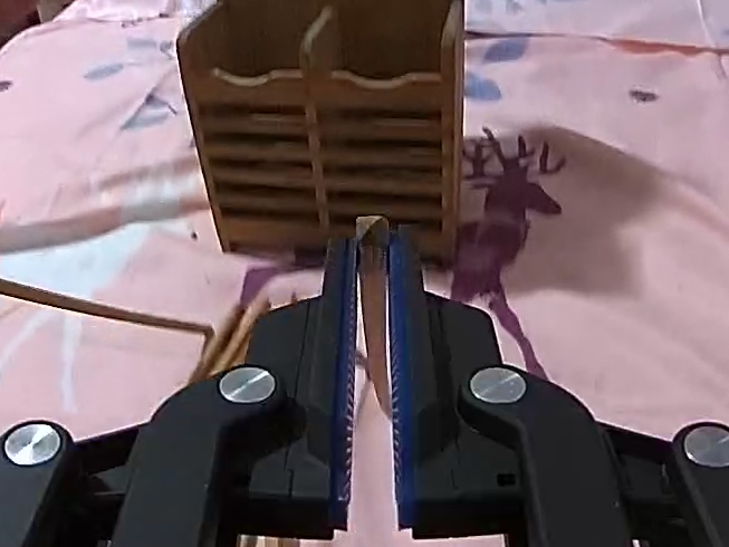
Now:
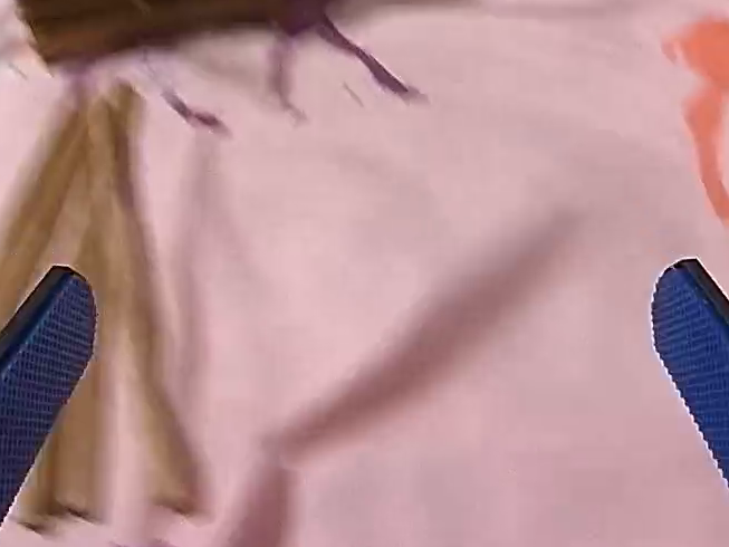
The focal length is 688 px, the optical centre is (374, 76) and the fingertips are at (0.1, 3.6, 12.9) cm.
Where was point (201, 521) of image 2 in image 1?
out of view
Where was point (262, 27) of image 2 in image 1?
[436, 270]
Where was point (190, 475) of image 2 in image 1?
out of view
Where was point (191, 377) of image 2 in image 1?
out of view
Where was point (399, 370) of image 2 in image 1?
out of view
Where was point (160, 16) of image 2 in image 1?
[340, 234]
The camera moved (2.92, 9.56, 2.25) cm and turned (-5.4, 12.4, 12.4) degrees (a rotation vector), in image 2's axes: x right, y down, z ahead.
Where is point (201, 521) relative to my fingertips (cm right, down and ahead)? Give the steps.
Match in image 1: out of view, so can't triangulate
Depth by eye: about 14.1 cm
Right of the camera: about -4.3 cm
Down from the camera: about 11.1 cm
Offset = (right, down, depth) - fingertips = (-4.3, 11.1, 14.1) - (0.1, 3.6, 12.9) = (-4.4, 7.5, 1.2) cm
Between the fingers? no
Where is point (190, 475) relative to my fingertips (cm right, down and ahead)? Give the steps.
Match in image 1: out of view, so can't triangulate
Depth by eye: about 15.4 cm
Right of the camera: about -4.8 cm
Down from the camera: about 10.5 cm
Offset = (right, down, depth) - fingertips = (-4.8, 10.5, 15.4) - (0.1, 3.6, 12.9) = (-4.9, 6.9, 2.5) cm
Between the fingers? no
